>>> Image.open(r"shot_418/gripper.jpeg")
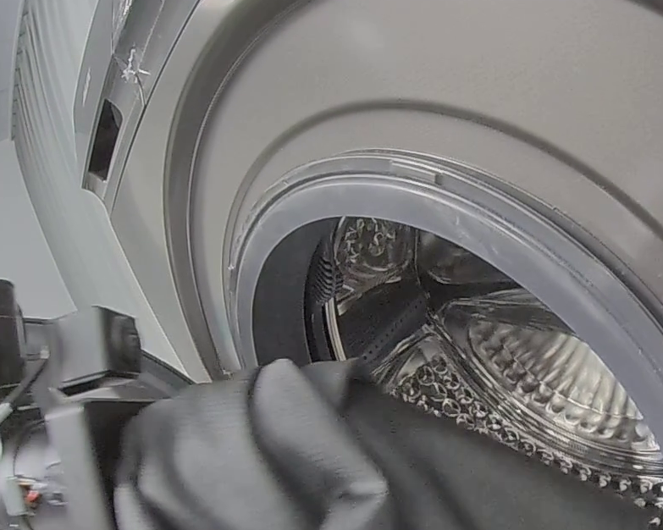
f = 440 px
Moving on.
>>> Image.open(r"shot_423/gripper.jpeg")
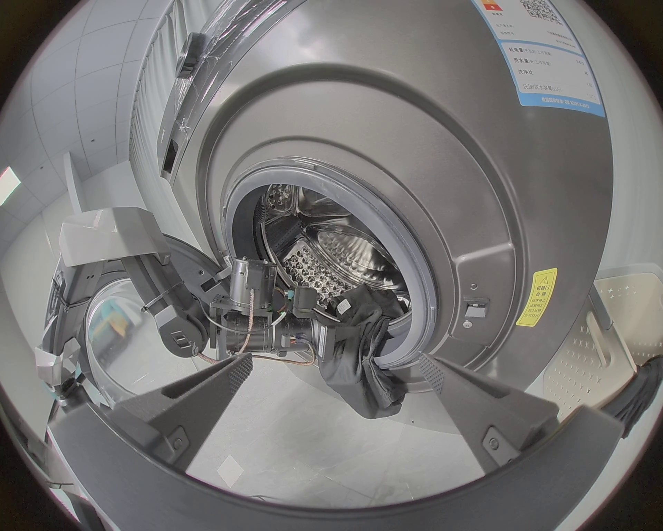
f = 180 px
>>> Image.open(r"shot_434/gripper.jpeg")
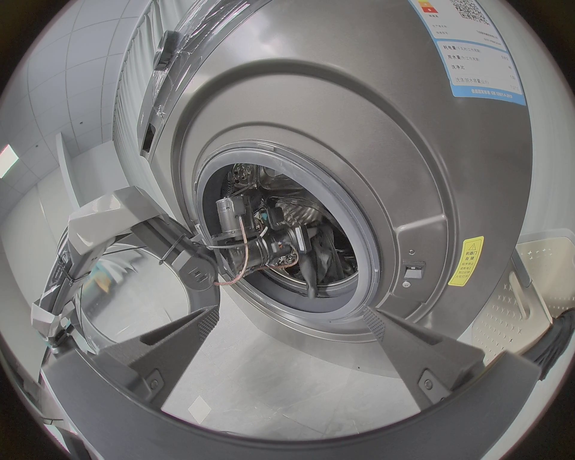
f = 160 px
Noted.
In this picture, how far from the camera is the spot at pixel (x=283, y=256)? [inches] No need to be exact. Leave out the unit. 11
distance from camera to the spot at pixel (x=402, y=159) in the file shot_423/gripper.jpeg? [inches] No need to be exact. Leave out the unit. 4
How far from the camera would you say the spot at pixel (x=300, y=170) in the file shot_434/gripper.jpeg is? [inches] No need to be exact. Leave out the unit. 5
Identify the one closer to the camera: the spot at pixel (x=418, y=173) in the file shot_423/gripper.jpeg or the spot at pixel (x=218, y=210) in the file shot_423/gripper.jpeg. spot at pixel (x=418, y=173) in the file shot_423/gripper.jpeg
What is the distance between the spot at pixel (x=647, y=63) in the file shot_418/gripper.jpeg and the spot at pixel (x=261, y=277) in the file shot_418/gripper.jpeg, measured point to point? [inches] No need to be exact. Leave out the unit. 8
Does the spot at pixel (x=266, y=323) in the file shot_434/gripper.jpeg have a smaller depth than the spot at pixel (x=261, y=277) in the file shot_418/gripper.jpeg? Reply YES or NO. NO
